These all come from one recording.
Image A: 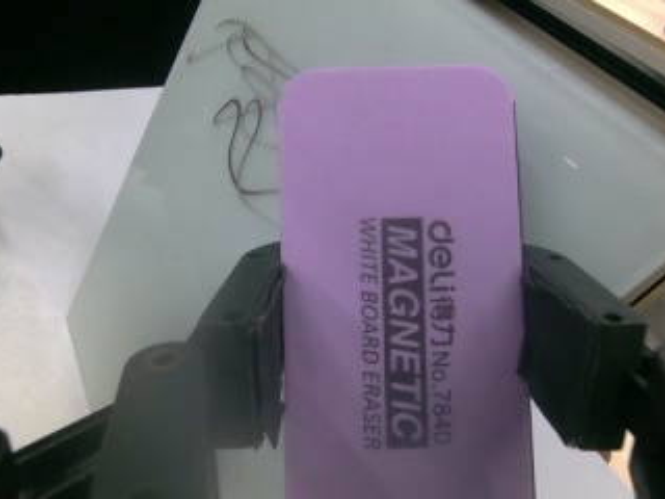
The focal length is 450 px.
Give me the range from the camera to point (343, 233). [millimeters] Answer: Maybe 86 mm.
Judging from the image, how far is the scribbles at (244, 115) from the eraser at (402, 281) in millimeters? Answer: Looks like 130 mm.
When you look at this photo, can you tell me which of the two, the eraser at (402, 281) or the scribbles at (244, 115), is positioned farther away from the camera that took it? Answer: The scribbles is more distant.
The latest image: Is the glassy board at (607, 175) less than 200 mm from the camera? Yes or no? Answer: Yes
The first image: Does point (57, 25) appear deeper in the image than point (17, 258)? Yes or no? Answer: Yes
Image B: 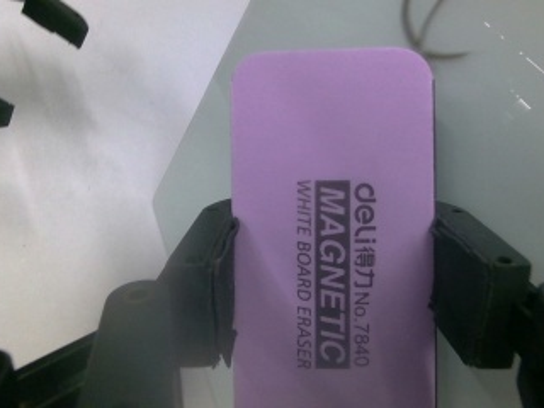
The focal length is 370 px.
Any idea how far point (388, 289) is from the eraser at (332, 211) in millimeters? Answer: Approximately 22 mm.
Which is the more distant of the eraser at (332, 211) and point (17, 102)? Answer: Point (17, 102) is more distant.
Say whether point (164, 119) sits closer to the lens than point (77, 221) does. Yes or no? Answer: No
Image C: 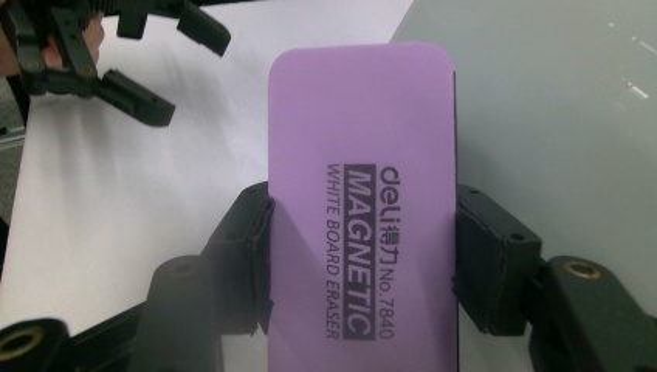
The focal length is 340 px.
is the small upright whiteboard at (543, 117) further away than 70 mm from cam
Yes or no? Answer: Yes
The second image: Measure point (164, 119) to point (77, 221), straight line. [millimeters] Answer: ~110 mm
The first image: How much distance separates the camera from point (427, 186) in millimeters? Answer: Somewhere near 84 mm.
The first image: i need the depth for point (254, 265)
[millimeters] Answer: Maybe 90 mm.
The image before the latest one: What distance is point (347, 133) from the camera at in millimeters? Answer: Roughly 84 mm.
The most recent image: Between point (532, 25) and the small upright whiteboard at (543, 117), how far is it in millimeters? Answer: Around 28 mm.
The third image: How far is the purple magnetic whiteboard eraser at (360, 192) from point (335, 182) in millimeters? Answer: About 7 mm, straight-line.
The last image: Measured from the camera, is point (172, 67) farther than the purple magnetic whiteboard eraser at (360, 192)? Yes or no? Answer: Yes
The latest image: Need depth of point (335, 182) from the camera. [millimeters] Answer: 84 mm or so.
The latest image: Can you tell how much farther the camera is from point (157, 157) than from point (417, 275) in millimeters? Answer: 182 mm more distance.
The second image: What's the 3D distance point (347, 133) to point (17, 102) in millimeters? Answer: That's roughly 314 mm.
